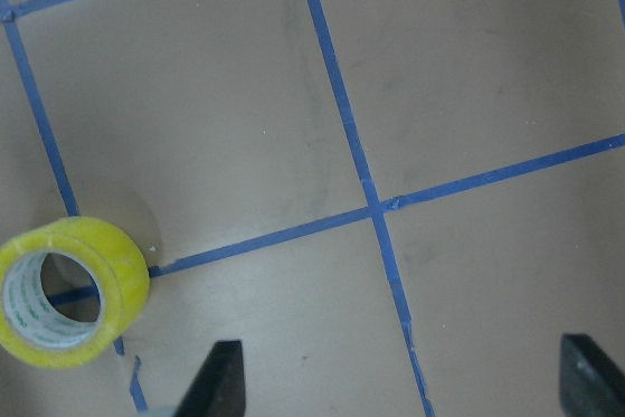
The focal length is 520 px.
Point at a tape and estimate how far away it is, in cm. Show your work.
Pixel: (38, 334)
Endpoints: (74, 217), (74, 366)
Size in pixels = 366 - 217 = 149 px
Real size ≈ 11.6 cm
Distance = focal length * real size / size in pixels = 520 * 11.6 / 149 = 40.5 cm
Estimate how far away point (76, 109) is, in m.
0.424
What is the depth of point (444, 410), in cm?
45.6
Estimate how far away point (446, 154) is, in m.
0.428
